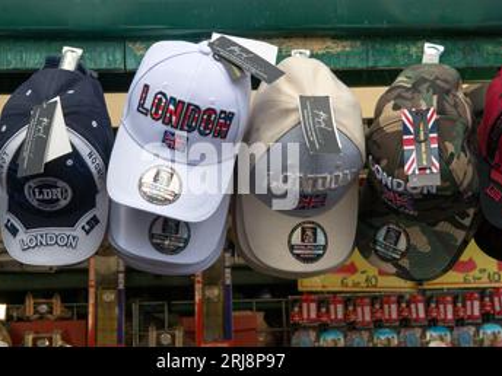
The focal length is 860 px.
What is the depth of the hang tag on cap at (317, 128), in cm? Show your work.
Opposite edges: (312, 95), (324, 153)
Physical size ≈ 11.4 cm
Apparent size = √((324 − 312)² + (153 − 95)²) = 59 px
Depth = focal length × physical size ÷ apparent size = 860 × 11.4 ÷ 59 = 166.2 cm
